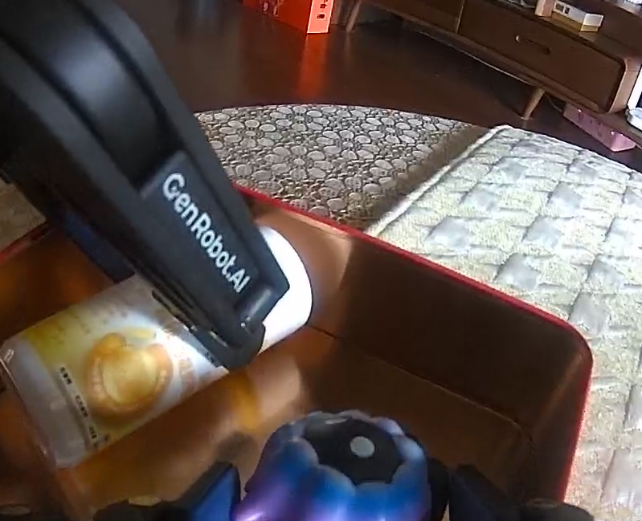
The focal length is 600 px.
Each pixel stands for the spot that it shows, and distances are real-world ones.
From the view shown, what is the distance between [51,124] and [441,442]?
6.88 inches

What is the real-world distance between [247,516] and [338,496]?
2.5 cm

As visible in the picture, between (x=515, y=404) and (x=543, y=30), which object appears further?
(x=543, y=30)

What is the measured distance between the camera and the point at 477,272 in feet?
0.983

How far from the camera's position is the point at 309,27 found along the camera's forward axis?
2110 mm

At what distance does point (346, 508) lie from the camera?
0.128 meters

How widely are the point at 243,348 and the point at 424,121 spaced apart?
0.365 m

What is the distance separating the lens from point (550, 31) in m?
1.546

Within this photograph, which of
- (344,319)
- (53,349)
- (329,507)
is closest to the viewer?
(329,507)

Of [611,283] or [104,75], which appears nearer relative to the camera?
[104,75]

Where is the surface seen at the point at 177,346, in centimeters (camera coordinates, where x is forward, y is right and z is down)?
(17.4, -4.3, 2.5)

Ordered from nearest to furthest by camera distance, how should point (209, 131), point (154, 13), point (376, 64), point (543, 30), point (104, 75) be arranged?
point (104, 75) → point (209, 131) → point (543, 30) → point (376, 64) → point (154, 13)

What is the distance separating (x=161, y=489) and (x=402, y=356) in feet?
0.330

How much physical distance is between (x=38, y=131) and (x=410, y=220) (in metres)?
0.266

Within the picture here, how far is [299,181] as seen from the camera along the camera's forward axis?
1.165 feet

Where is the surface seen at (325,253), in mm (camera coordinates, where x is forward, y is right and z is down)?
(214, 1, -3)

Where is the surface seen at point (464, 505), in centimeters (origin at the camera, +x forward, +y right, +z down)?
(11.0, 2.9, 4.9)

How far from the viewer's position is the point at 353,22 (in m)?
2.178

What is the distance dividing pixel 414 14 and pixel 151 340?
1975mm

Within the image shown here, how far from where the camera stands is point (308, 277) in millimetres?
224

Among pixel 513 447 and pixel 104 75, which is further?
pixel 513 447

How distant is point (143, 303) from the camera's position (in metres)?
0.176

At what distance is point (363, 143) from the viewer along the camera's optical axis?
15.99 inches
